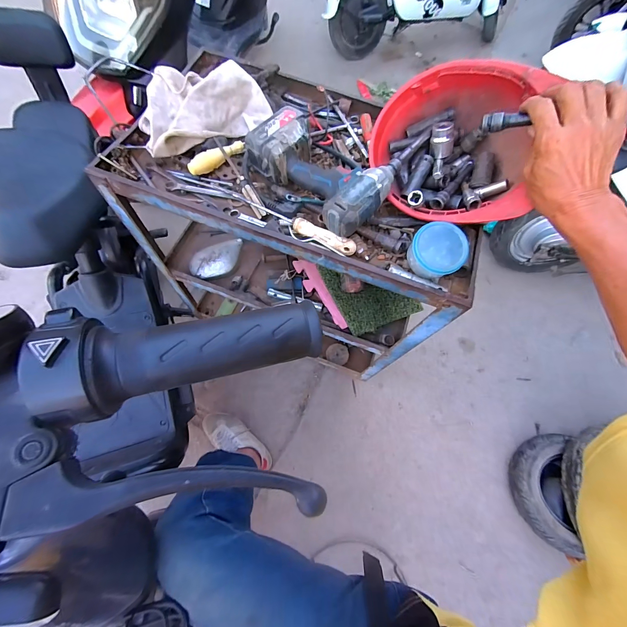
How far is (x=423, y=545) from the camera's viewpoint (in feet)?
2.897

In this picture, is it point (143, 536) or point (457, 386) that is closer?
point (143, 536)

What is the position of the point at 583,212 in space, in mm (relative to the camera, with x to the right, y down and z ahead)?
(300, -112, 327)

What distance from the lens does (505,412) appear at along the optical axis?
104.7 cm

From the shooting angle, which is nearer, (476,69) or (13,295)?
(476,69)

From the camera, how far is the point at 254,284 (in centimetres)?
79.3

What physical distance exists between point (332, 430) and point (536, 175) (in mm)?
898

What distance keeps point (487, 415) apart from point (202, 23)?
6.266 ft

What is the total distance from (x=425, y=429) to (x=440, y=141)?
0.891m

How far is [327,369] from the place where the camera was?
1094mm

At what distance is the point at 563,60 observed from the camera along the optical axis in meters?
1.127

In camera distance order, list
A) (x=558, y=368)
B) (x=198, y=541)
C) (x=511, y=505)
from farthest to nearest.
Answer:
(x=558, y=368) → (x=511, y=505) → (x=198, y=541)

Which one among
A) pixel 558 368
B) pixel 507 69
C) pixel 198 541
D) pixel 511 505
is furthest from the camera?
pixel 558 368

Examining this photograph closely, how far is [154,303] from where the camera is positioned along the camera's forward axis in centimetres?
85.7

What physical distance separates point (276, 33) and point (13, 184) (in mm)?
1899

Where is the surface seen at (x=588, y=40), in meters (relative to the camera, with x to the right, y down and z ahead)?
(0.991, -0.982, 1.061)

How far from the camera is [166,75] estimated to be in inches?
19.41

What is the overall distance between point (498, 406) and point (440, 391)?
207 mm

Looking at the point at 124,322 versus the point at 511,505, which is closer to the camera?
the point at 124,322

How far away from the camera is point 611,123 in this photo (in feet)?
1.033

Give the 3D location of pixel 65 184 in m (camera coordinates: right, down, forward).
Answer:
(-0.455, -0.235, 0.539)

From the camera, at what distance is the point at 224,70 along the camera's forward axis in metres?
0.508

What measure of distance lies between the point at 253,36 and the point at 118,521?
1755 millimetres
